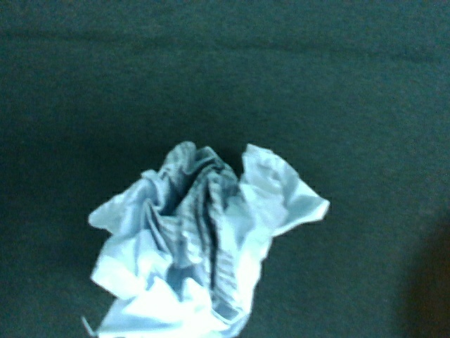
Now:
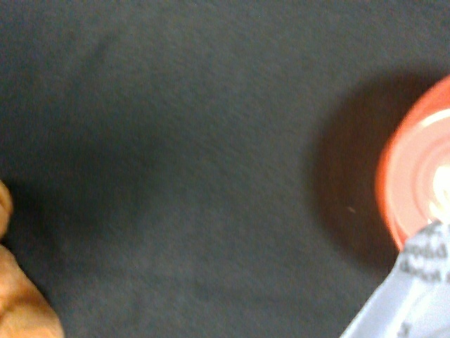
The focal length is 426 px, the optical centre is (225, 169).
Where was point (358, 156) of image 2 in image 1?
out of view
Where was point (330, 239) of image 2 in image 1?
out of view
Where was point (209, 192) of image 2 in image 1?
out of view
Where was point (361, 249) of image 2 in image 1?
out of view
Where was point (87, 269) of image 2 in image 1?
out of view
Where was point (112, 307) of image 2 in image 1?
out of view
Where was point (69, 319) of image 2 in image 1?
out of view
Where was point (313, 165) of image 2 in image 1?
[407, 320]
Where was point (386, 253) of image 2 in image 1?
out of view
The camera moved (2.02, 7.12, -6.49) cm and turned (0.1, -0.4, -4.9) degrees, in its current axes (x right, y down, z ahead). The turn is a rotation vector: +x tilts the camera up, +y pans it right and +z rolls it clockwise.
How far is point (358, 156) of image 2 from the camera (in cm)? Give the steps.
In image 1: out of view, so can't triangulate
Estimated depth ~ 24.1 cm
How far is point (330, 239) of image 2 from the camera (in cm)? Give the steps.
In image 1: out of view, so can't triangulate
Estimated depth ~ 24.2 cm
